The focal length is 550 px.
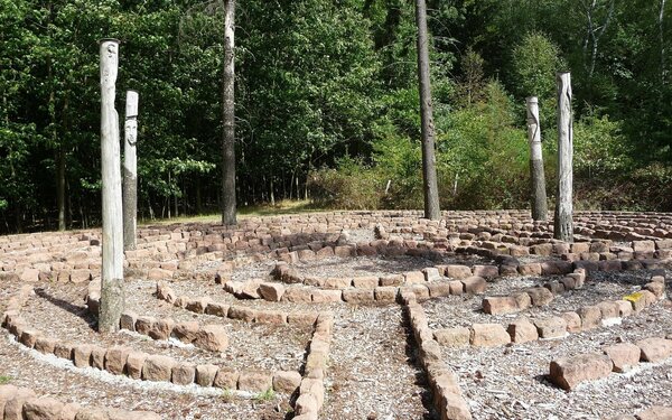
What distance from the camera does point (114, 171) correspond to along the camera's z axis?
527cm

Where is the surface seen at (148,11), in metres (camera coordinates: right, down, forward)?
(-6.31, -6.67, 18.64)

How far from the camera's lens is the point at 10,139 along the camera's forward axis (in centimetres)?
1603

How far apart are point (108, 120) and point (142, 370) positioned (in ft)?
8.14

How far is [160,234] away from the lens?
11906 mm

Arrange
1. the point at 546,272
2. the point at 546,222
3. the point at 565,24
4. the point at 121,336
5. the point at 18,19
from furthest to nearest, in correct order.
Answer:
the point at 565,24
the point at 18,19
the point at 546,222
the point at 546,272
the point at 121,336

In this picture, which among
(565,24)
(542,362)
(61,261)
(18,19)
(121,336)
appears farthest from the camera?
(565,24)

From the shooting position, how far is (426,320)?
16.2 ft

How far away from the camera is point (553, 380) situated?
12.0 feet

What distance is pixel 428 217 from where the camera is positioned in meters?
13.8

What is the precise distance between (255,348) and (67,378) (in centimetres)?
143

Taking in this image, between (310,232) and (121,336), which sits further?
(310,232)

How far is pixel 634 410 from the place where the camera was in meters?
3.29

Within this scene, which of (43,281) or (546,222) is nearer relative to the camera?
(43,281)

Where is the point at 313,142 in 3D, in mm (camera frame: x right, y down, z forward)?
(-898, -2628, 21672)

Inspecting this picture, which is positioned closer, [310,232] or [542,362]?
[542,362]

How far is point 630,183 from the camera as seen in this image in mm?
16188

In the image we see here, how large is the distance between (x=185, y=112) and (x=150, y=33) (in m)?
4.92

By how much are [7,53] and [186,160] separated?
5904 millimetres

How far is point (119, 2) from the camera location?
58.2 feet

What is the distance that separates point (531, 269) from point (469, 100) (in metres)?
16.2

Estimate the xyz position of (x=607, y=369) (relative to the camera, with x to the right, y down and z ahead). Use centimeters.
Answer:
(183, 107, 372)

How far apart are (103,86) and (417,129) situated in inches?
726
